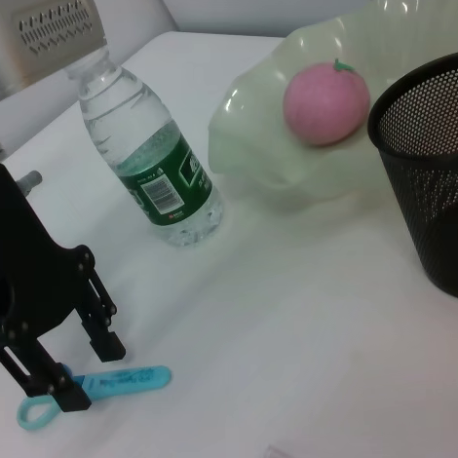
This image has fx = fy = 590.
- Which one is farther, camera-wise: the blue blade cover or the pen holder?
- The blue blade cover
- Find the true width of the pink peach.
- 6.6 centimetres
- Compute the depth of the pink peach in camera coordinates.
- 44.1 centimetres
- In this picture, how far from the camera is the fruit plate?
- 47.7 centimetres
